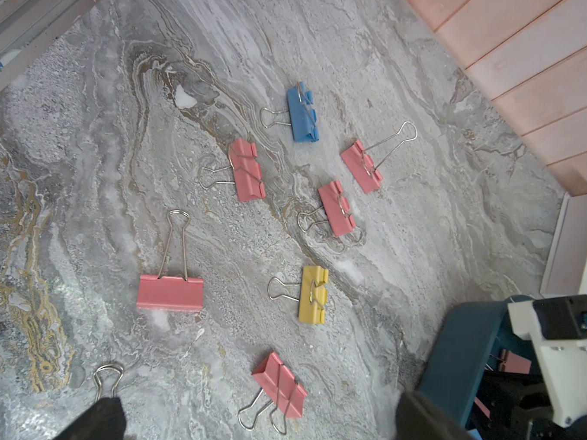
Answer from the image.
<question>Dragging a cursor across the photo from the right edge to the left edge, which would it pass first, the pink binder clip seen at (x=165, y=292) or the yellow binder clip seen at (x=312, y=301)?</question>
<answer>the yellow binder clip</answer>
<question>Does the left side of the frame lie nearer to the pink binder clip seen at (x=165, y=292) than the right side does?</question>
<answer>yes</answer>
